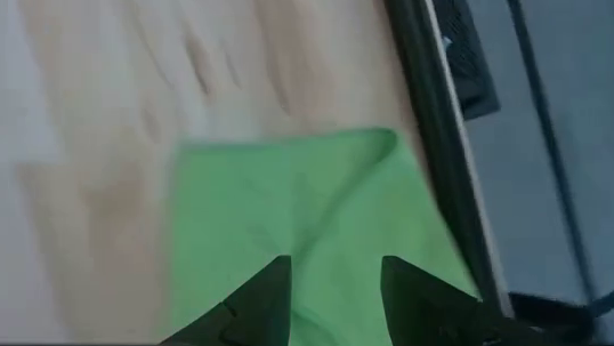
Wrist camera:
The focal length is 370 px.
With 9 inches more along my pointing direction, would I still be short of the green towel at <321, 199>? No.
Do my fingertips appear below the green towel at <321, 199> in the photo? Yes.
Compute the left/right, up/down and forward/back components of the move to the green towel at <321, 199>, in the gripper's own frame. Right 0.1 inches, down 0.9 inches, forward 5.0 inches.
